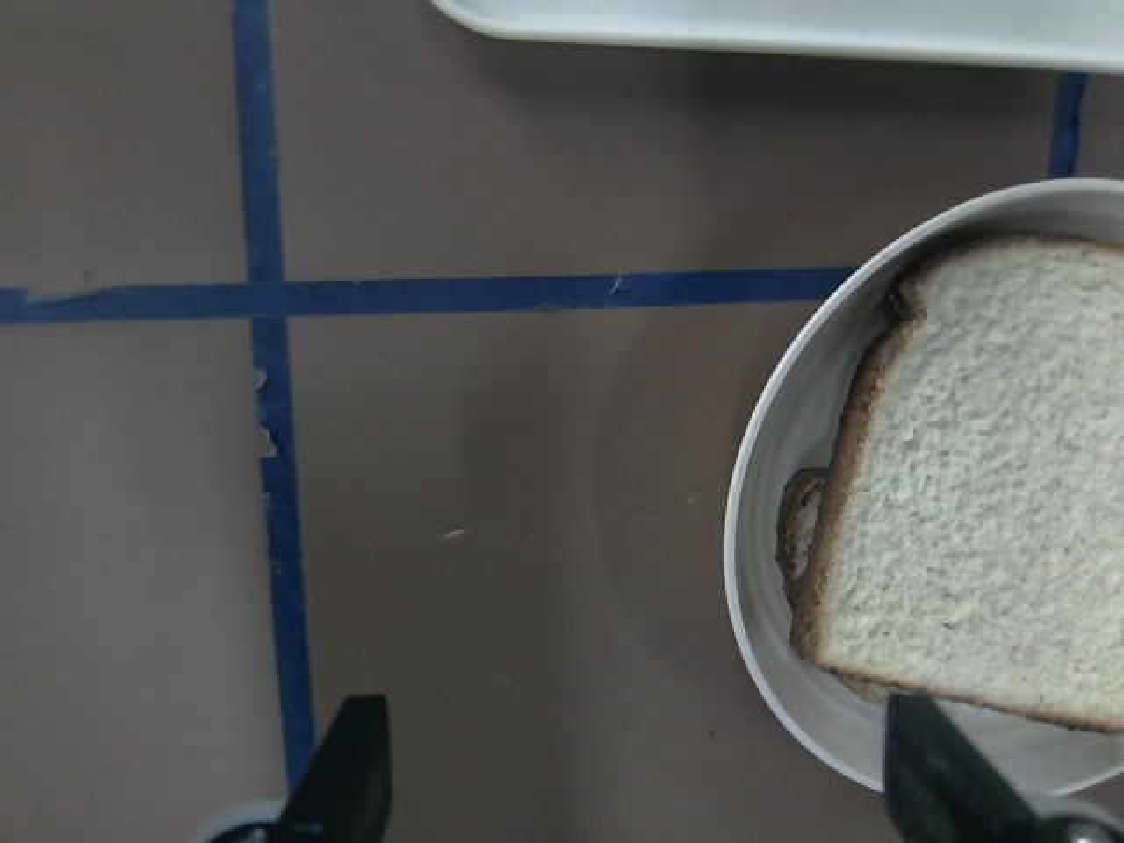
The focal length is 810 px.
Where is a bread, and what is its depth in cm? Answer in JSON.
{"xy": [966, 575], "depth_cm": 23.3}
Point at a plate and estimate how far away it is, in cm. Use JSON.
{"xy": [791, 434], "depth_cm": 24.2}
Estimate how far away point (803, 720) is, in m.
0.25
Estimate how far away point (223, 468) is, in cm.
23.9
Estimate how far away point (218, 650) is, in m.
0.25
